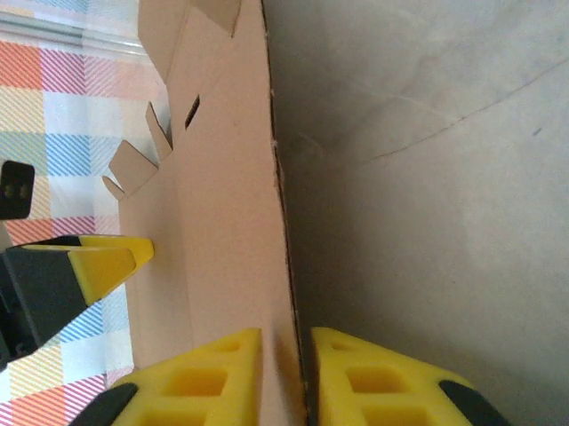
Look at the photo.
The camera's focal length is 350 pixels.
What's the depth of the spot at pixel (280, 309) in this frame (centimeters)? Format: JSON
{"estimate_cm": 10.3}
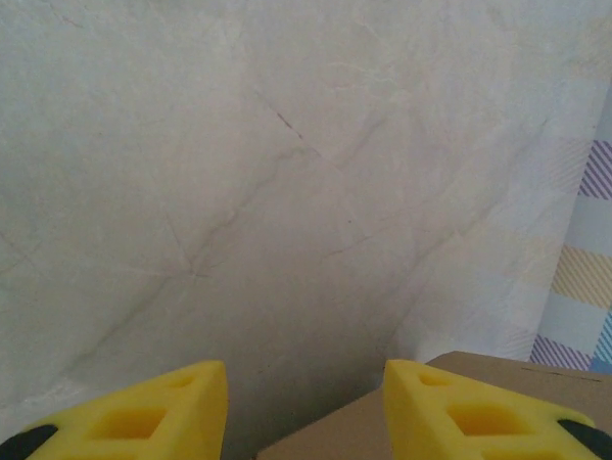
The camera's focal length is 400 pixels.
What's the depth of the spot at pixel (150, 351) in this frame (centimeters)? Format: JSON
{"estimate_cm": 14.4}
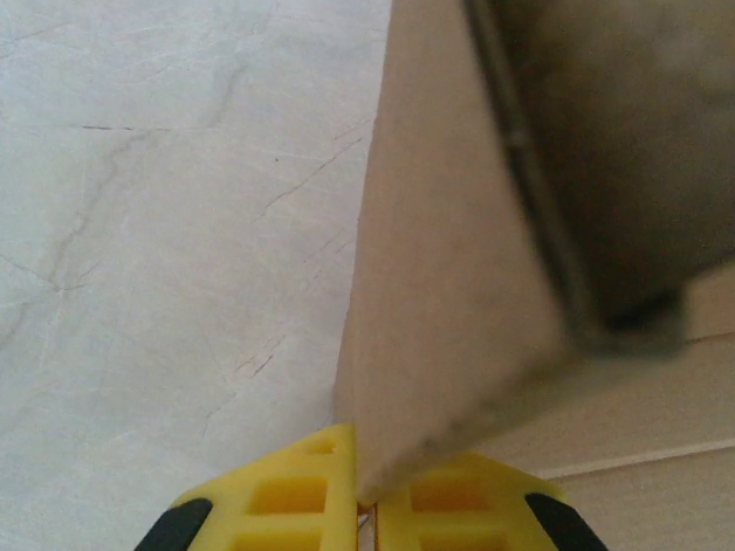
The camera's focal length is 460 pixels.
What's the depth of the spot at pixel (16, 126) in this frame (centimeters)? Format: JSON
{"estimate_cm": 16.9}
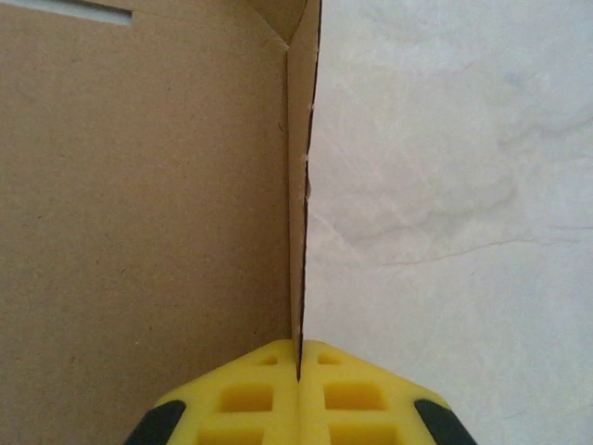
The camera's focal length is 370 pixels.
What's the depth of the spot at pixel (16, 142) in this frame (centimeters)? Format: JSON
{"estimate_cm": 9.5}
